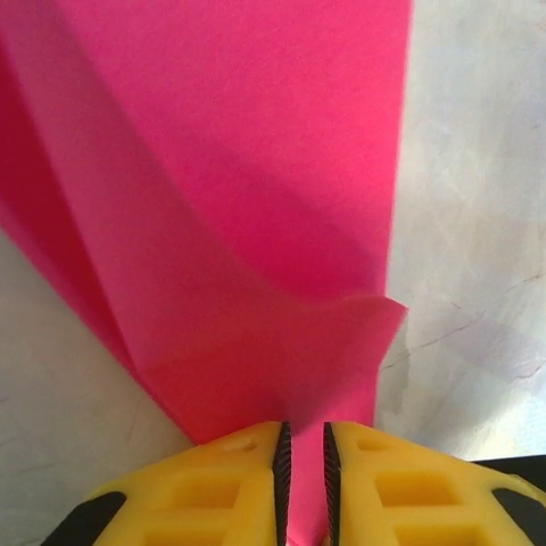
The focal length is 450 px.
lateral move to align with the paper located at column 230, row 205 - left: 0.012 m
